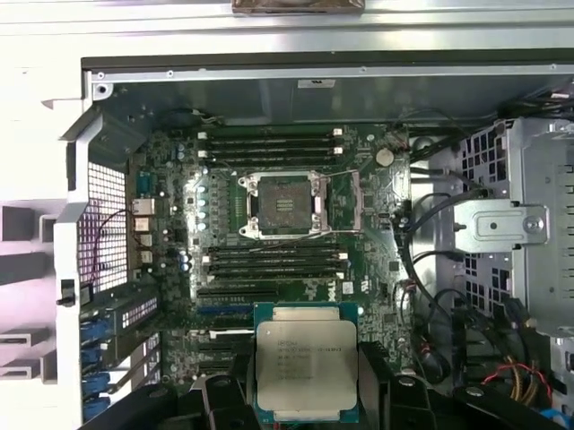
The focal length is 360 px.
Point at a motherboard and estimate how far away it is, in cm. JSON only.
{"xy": [275, 214], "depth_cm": 39.8}
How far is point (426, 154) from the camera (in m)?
0.411
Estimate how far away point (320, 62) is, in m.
0.253
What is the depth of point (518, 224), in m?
0.319
